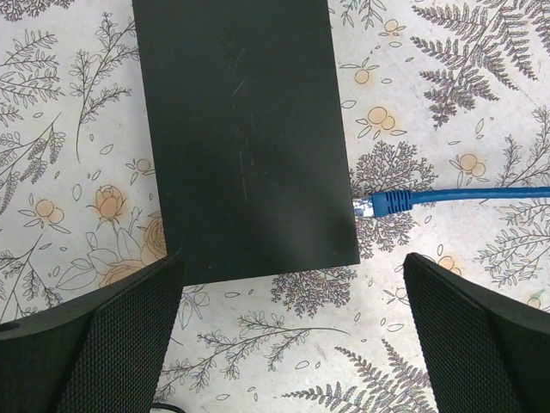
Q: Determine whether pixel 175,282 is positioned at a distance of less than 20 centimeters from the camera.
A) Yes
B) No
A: A
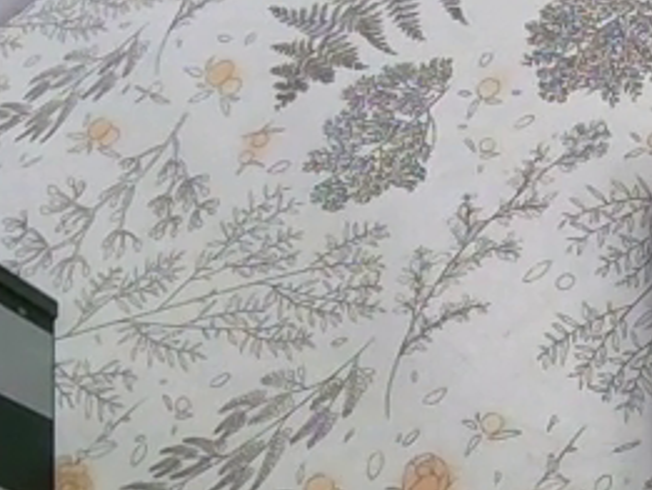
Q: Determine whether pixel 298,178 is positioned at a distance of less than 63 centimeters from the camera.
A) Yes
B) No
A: A
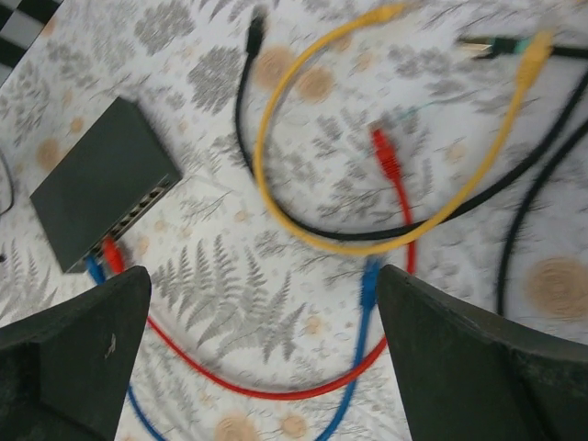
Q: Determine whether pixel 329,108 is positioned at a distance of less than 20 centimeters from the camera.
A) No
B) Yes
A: A
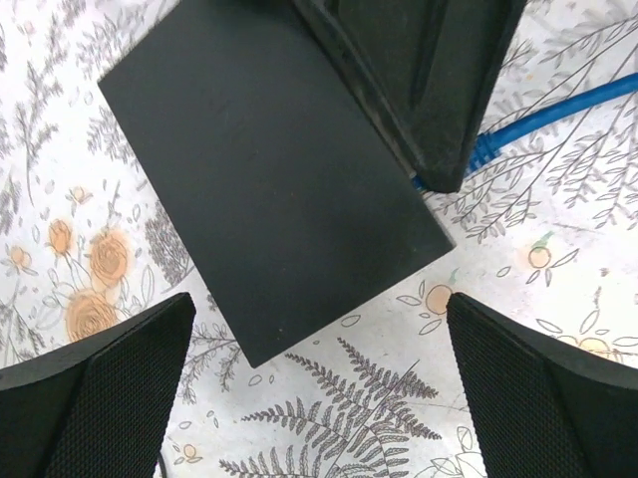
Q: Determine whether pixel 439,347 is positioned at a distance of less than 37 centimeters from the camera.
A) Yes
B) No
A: A
